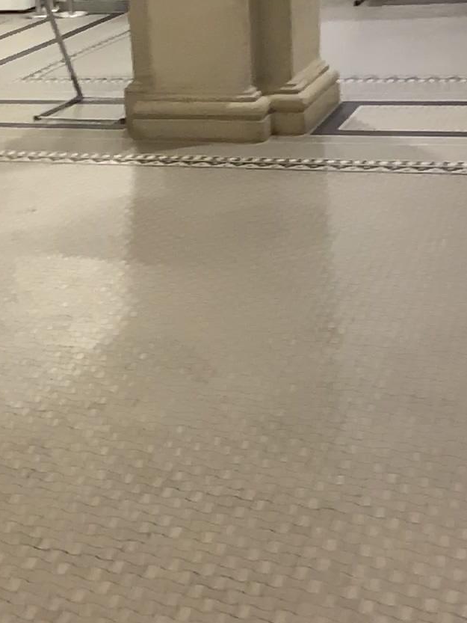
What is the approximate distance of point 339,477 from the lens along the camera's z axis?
2.96 meters

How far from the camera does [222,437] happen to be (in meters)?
3.18

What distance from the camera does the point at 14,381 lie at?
139 inches

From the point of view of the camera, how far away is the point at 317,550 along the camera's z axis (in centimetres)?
267

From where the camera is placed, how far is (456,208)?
482 cm

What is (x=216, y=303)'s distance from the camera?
405 cm

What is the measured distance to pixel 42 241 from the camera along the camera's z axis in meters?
4.73

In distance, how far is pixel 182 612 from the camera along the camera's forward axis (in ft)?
8.15

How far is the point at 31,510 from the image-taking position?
286 cm
